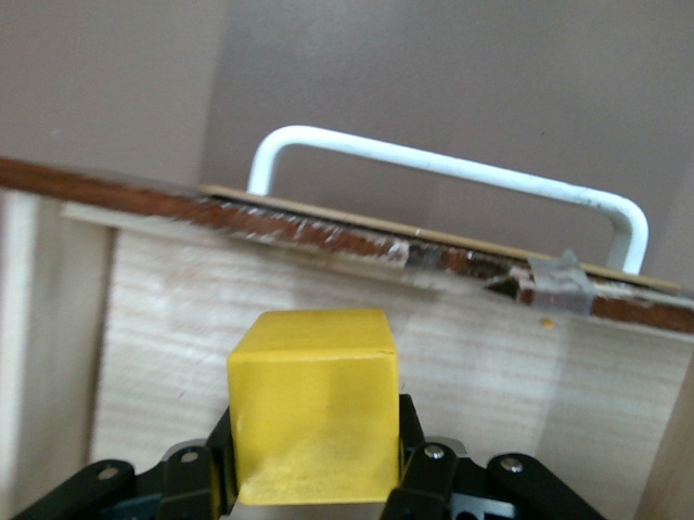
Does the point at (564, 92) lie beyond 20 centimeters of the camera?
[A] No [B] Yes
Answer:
B
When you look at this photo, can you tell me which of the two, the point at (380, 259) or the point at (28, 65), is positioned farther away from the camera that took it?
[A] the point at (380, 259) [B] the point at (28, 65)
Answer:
B
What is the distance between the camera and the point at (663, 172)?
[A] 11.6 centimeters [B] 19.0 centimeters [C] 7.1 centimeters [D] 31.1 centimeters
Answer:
D
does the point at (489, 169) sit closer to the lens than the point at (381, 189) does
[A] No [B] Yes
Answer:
B
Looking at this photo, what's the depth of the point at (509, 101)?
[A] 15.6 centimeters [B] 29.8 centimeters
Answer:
B
